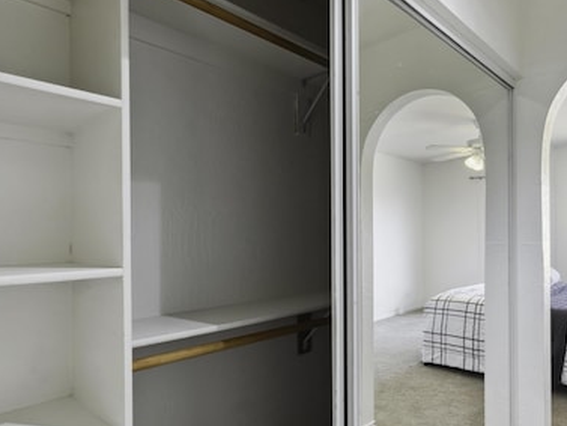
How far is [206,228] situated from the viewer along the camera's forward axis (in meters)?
1.41

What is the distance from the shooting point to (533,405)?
68.6 inches

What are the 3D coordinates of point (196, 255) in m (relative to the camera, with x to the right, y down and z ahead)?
(-0.27, 0.14, 1.37)

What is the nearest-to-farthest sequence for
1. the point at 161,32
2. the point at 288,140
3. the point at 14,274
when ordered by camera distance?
the point at 14,274
the point at 161,32
the point at 288,140

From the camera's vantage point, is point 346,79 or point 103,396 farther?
point 346,79

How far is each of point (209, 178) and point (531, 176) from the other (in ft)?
4.68

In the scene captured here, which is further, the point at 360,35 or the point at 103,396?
the point at 360,35

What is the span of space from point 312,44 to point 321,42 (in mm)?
67

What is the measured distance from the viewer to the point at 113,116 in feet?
3.02

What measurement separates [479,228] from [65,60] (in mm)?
1645

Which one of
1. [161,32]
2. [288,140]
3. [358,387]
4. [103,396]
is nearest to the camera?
[103,396]

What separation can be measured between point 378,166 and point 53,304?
0.95m

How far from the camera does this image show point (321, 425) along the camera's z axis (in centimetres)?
146

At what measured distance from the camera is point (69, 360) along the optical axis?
41.5 inches

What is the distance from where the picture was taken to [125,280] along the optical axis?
889mm

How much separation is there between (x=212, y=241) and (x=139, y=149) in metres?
0.37

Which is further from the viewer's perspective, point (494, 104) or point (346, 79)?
point (494, 104)

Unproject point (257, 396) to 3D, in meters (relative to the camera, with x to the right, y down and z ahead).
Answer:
(-0.09, 0.68, 1.51)

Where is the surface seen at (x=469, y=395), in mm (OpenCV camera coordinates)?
(855, 831, 1770)

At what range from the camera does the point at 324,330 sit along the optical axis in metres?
1.52

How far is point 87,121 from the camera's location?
987 millimetres

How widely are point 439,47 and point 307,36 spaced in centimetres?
53

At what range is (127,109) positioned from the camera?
3.03 ft
